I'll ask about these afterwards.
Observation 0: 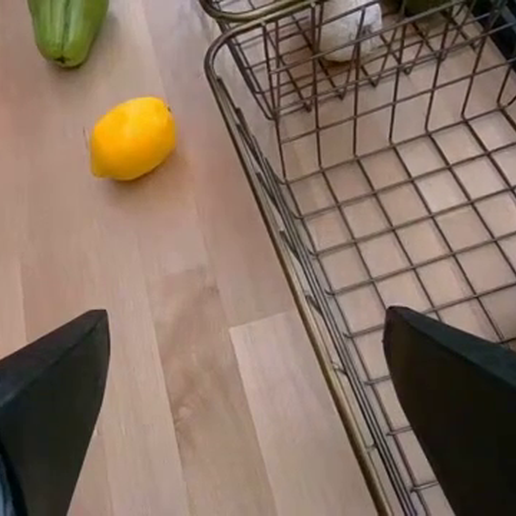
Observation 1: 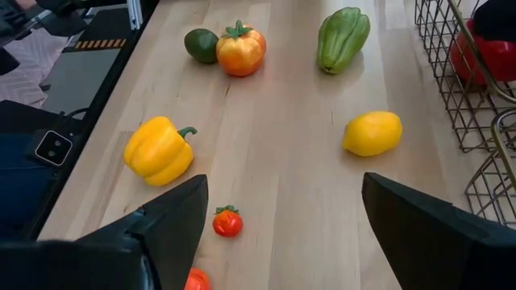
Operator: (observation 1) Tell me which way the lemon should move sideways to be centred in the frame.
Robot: Left.
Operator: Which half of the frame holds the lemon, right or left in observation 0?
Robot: Left.
